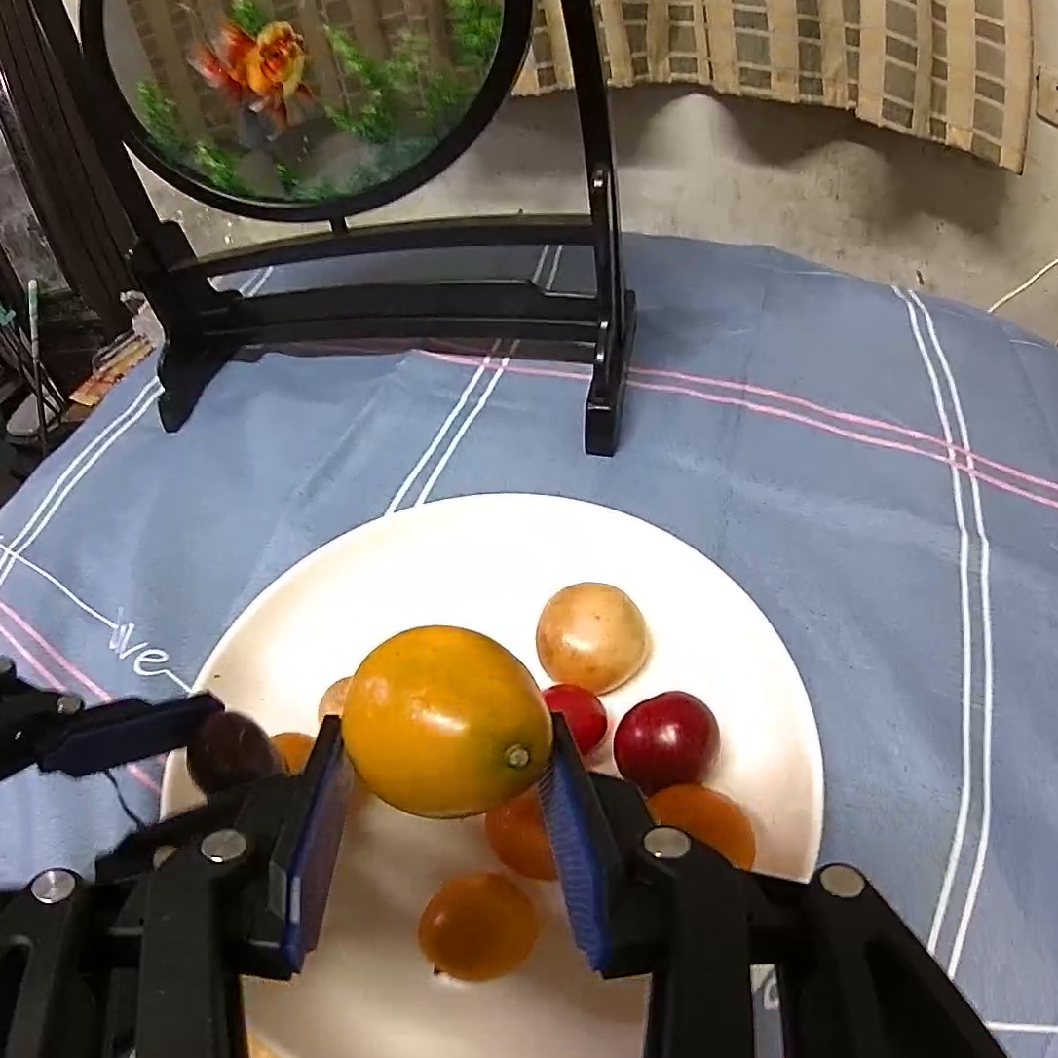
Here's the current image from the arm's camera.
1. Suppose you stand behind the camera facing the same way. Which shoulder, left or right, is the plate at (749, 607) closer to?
right
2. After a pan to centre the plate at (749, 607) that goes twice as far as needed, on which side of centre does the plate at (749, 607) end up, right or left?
left
